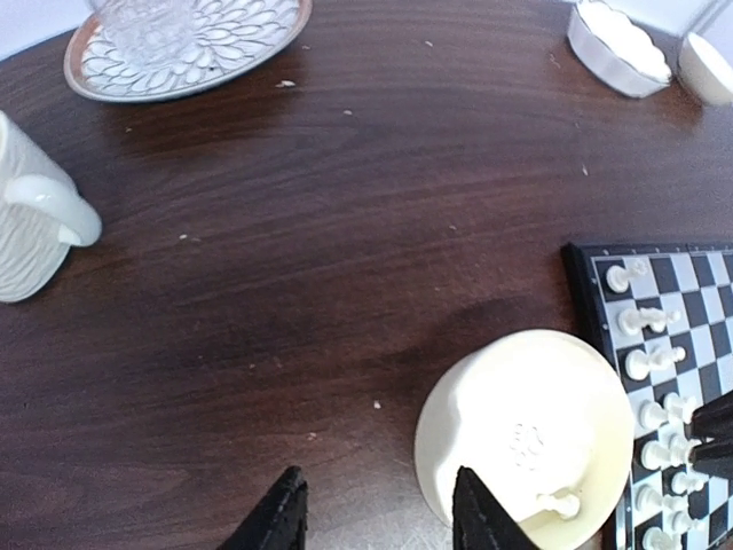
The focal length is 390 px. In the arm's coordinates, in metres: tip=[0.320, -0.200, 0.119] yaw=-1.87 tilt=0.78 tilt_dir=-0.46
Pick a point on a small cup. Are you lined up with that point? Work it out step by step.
Small cup: at (151, 31)
Going straight down, the gripper lands at: (348, 452)
Offset right in the picture ≈ -0.162 m
Offset up in the picture ≈ 0.263 m
Picture right, in the arm's axes = (cos(yaw), sin(yaw)) = (cos(-1.87), sin(-1.87)) = (-0.295, -0.956)
Picture up, in the arm's axes = (-sin(yaw), cos(yaw)) = (0.956, -0.295)
Move = offset right * picture right + offset up * picture up = -0.162 * (-0.295, -0.956) + 0.263 * (0.956, -0.295) = (0.299, 0.077) m
Target = tip + move = (0.320, -0.200) + (0.299, 0.077) = (0.619, -0.123) m
Length of the move = sqrt(0.299^2 + 0.077^2) = 0.309 m
Lined up (within 0.02 m)? 0.309 >= 0.02, so no
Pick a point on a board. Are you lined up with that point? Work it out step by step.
Board: at (688, 277)
Going straight down, the gripper lands at: (348, 452)
Offset right in the picture ≈ 0.279 m
Offset up in the picture ≈ 0.113 m
Picture right, in the arm's axes = (cos(yaw), sin(yaw)) = (cos(-1.87), sin(-1.87)) = (-0.295, -0.956)
Picture up, in the arm's axes = (-sin(yaw), cos(yaw)) = (0.956, -0.295)
Move = offset right * picture right + offset up * picture up = 0.279 * (-0.295, -0.956) + 0.113 * (0.956, -0.295) = (0.026, -0.300) m
Target = tip + move = (0.320, -0.200) + (0.026, -0.300) = (0.346, -0.500) m
Length of the move = sqrt(0.026^2 + (-0.300)^2) = 0.301 m
Lined up (within 0.02 m)? 0.301 >= 0.02, so no
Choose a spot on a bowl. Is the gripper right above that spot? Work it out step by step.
Bowl: at (507, 415)
Going straight down, the gripper lands at: (348, 452)
Offset right in the picture ≈ 0.089 m
Offset up in the picture ≈ 0.019 m
Picture right, in the arm's axes = (cos(yaw), sin(yaw)) = (cos(-1.87), sin(-1.87)) = (-0.295, -0.956)
Picture up, in the arm's axes = (-sin(yaw), cos(yaw)) = (0.956, -0.295)
Move = offset right * picture right + offset up * picture up = 0.089 * (-0.295, -0.956) + 0.019 * (0.956, -0.295) = (-0.008, -0.091) m
Target = tip + move = (0.320, -0.200) + (-0.008, -0.091) = (0.312, -0.291) m
Length of the move = sqrt((-0.008)^2 + (-0.091)^2) = 0.091 m
Lined up (within 0.02 m)? 0.091 >= 0.02, so no
